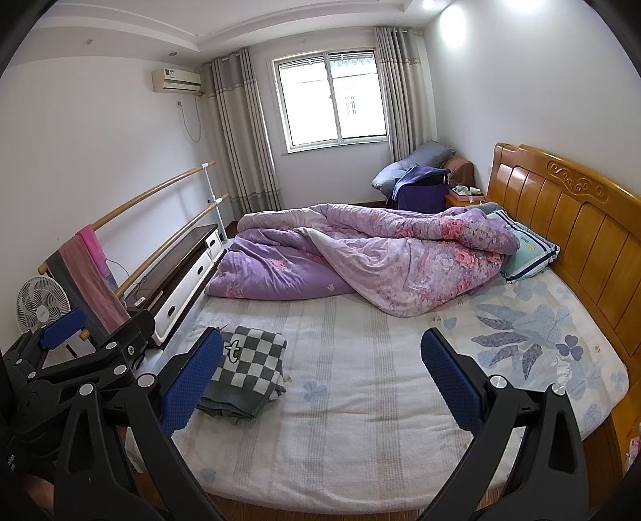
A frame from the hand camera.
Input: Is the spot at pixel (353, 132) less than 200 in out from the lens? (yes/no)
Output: yes
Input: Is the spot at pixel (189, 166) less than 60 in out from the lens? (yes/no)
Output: no
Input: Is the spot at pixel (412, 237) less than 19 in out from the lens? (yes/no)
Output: no
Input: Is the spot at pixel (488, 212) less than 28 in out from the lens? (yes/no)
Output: no
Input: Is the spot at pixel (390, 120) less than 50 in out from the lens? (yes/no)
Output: no
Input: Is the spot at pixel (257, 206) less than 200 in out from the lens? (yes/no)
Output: yes
